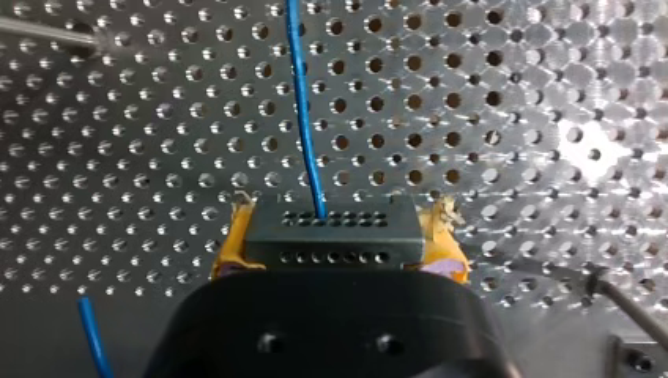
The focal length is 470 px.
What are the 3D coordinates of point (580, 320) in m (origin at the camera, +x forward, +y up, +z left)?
(0.260, -0.069, -0.136)

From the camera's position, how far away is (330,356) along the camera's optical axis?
0.228ft

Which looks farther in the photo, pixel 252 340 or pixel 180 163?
pixel 180 163

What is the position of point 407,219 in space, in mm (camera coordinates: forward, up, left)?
(119, -6, -19)

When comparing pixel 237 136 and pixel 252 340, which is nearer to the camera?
pixel 252 340

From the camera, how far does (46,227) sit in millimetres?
300

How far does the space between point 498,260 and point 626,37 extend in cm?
12.8

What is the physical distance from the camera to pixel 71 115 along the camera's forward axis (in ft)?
0.92

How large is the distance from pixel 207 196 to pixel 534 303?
0.20 metres

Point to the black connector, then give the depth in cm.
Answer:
[326, 229], 11.6 cm

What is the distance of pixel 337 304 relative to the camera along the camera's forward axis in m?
0.08

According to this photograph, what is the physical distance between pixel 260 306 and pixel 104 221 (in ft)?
0.81

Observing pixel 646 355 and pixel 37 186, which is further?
pixel 37 186

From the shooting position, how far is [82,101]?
0.28 metres

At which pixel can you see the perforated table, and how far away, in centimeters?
(511, 118), 24.5 centimeters

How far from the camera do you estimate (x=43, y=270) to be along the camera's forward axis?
0.998 ft

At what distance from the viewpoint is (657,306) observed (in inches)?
9.97

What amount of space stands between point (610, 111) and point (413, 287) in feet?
0.68

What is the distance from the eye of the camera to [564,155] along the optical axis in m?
0.24

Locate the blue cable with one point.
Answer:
(304,118)
